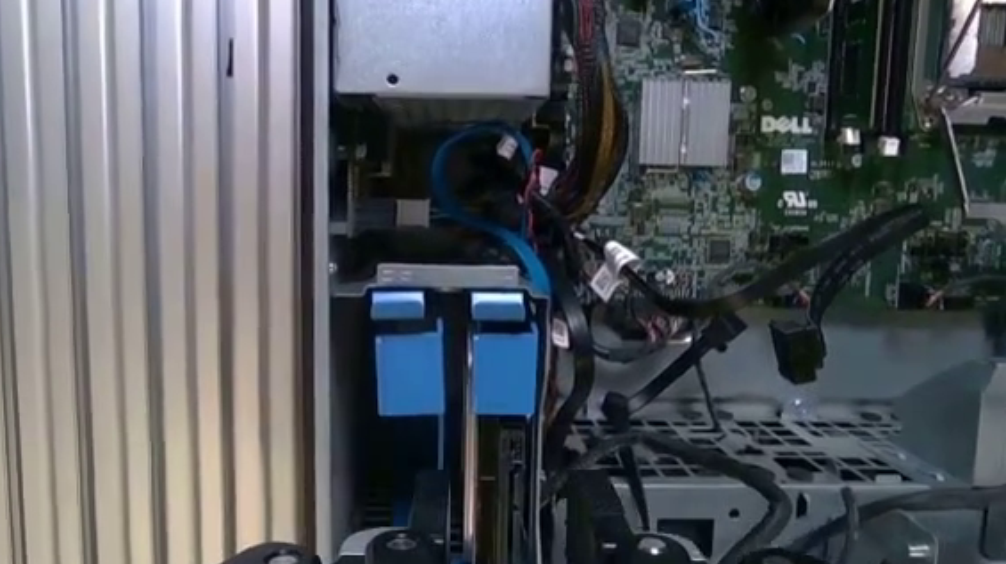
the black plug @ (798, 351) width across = 1.2cm.
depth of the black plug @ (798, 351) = 17.1cm.
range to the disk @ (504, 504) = 23.2cm.
